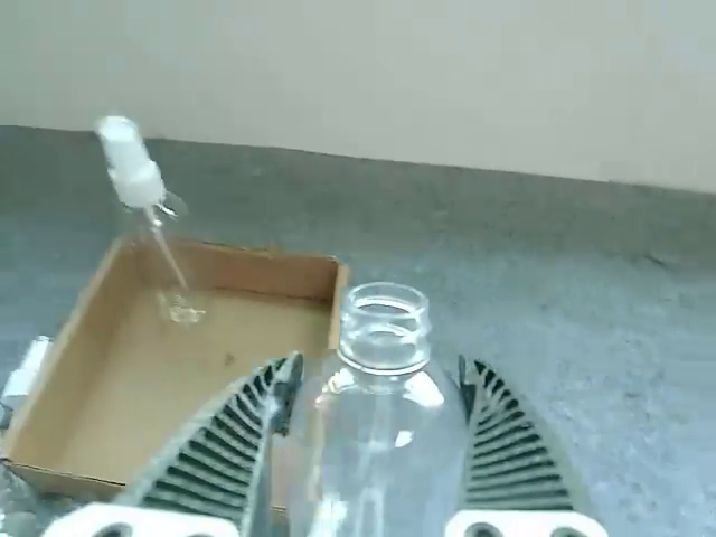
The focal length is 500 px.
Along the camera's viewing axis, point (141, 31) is 0.395 m out.
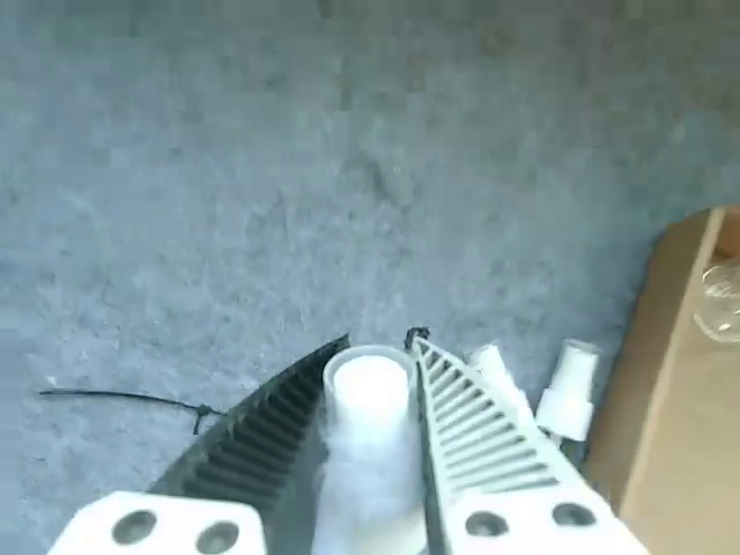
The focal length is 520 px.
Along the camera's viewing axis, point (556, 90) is 0.252 m out.
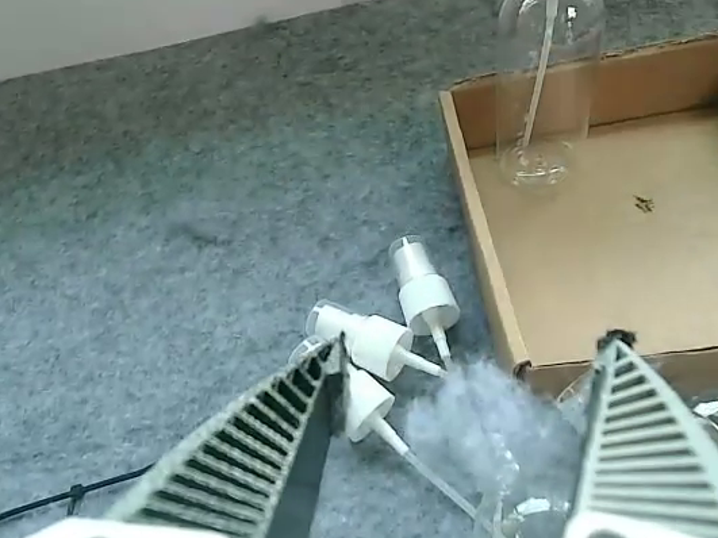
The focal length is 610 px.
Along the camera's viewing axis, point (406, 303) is 0.253 m out.
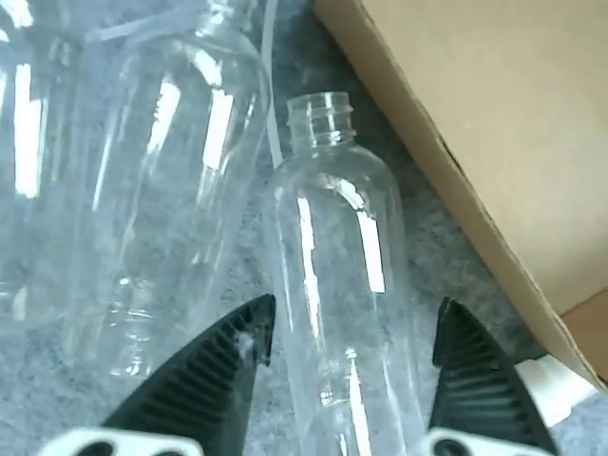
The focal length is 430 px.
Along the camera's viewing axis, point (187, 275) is 0.146 m out.
